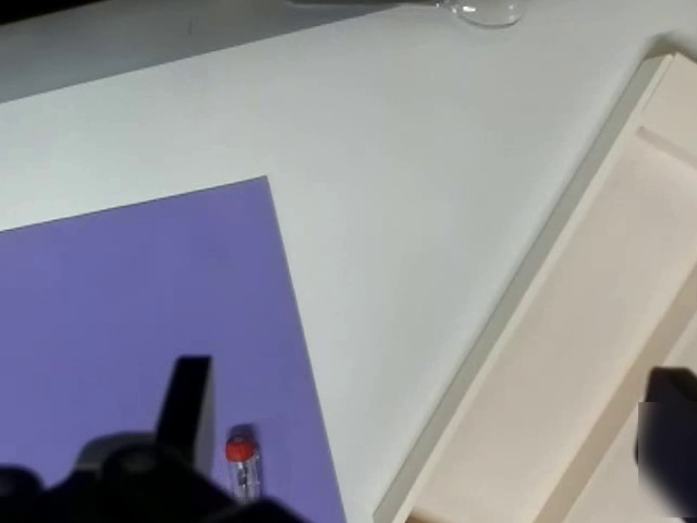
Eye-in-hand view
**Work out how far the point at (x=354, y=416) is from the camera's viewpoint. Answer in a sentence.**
It's about 43.6 cm away.

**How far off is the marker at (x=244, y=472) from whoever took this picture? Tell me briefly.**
Somewhere near 42.0 cm.

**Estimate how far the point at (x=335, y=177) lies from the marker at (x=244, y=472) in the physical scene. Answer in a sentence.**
The distance is about 16.4 cm.

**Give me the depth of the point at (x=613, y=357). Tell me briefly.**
Roughly 45.6 cm.

